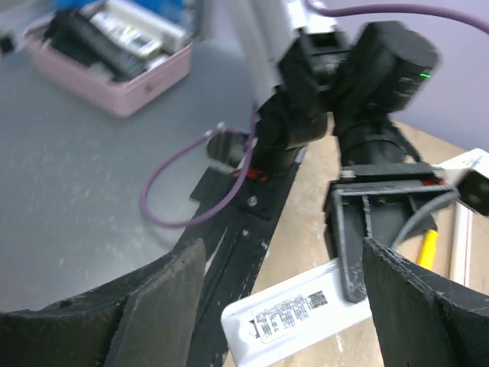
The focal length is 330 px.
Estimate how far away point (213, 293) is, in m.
0.393
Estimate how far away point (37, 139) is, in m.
0.454
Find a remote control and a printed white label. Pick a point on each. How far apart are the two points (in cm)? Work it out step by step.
Remote control: pixel (125, 64), depth ≈ 52.4 cm
Printed white label: pixel (289, 313), depth ≈ 23.5 cm
Gap in the image plane ≈ 38.5 cm
Depth gap = 52.4 - 23.5 = 28.9 cm
Straight-line distance = sqrt(gap in the image plane^2 + depth gap^2) = sqrt(38.5^2 + 28.9^2) = 48.1 cm
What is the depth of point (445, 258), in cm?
50.8
